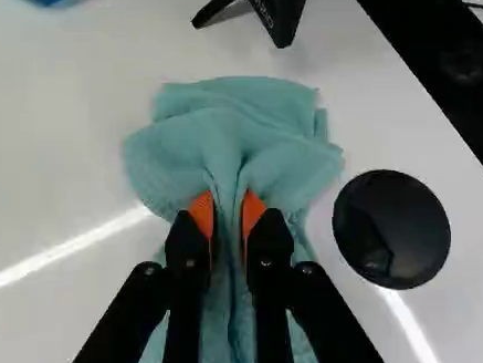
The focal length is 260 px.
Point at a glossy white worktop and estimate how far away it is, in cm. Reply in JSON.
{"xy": [25, 147], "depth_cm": 22.8}
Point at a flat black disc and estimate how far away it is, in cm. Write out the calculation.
Location: (390, 229)
Edge pixels: (352, 268), (431, 189)
Apparent size = √((431 − 352)² + (268 − 189)²) = 112 px
True size ≈ 8.9 cm
Distance = focal length × true size / apparent size = 260 × 8.9 / 112 = 20.7 cm
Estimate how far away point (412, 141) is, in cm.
22.0
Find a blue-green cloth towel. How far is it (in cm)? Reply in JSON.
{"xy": [230, 118], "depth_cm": 18.7}
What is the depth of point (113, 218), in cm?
21.1
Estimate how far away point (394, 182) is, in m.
0.21
